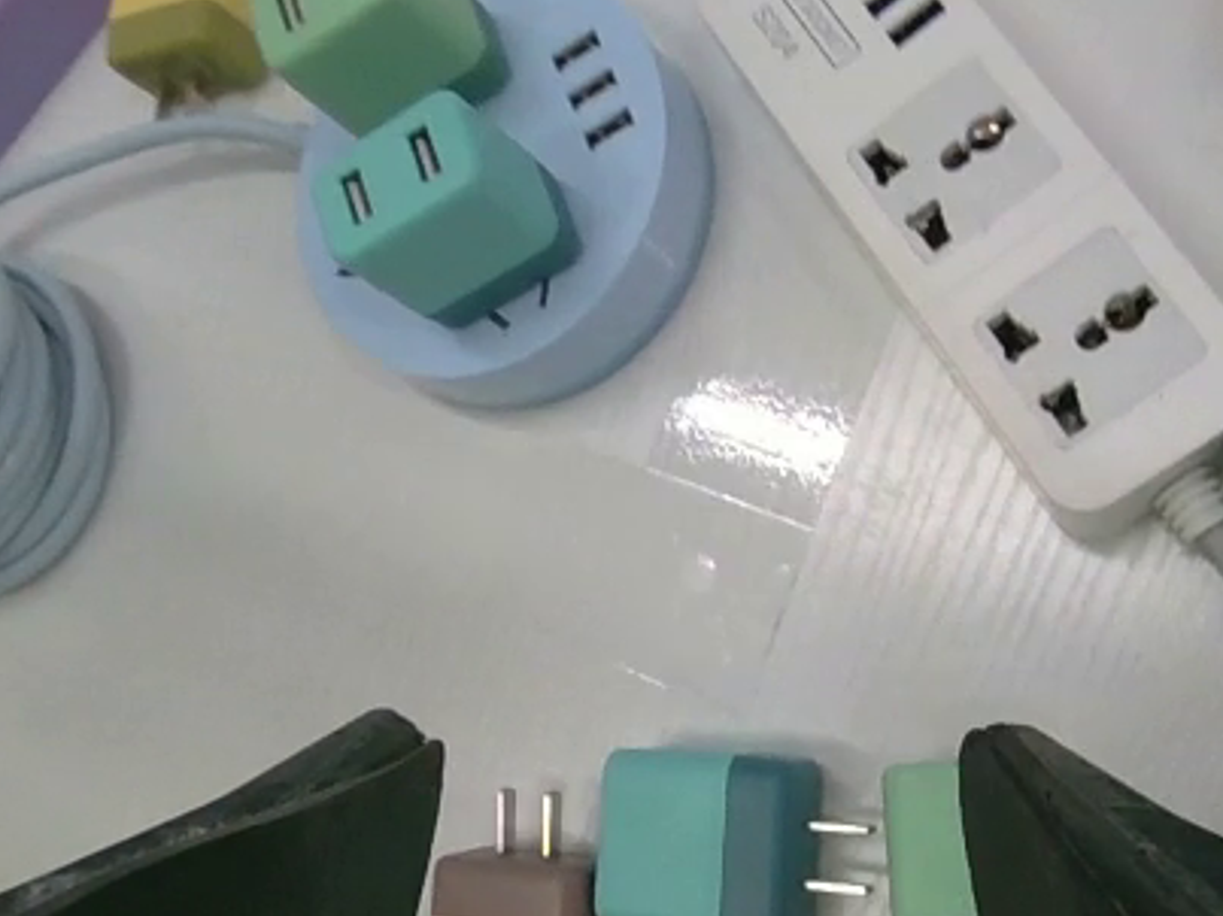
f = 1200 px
> in the frame, does the green plug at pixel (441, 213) sit left or right of the white power strip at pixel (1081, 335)?
[A] right
[B] left
B
> Does the green plug have a width smaller than 3 cm?
[A] No
[B] Yes
A
